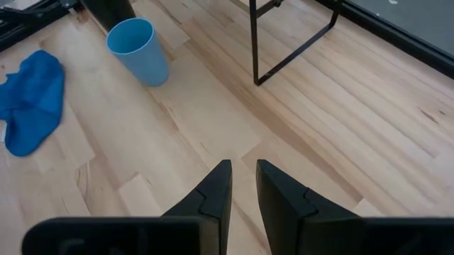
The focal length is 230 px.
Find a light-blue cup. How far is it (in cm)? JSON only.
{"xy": [131, 41], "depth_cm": 40.3}
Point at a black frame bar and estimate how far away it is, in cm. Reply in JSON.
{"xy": [256, 13], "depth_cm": 28.3}
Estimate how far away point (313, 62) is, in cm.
42.0
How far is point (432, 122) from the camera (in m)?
0.346
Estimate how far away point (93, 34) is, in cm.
53.3
